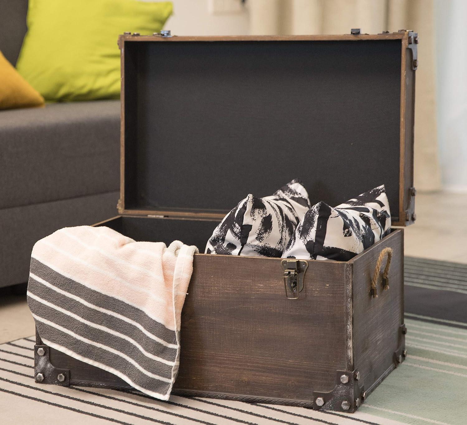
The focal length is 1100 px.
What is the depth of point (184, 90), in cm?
221.3
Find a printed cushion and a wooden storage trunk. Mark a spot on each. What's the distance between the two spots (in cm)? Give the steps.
Printed cushion: pixel (341, 228), depth ≈ 175.9 cm
Wooden storage trunk: pixel (256, 151), depth ≈ 219.3 cm
Gap across the image ≈ 19.5 cm
Depth gap = 219.3 − 175.9 = 43.4 cm
Distance = √(gap across the image² + depth gap²) = √(19.5² + 43.4²) = 47.6 cm
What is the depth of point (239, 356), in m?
1.791
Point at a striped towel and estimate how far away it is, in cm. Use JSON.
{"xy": [113, 302], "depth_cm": 181.0}
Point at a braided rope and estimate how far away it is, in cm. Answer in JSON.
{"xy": [384, 271], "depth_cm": 186.3}
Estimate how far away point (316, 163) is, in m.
2.150
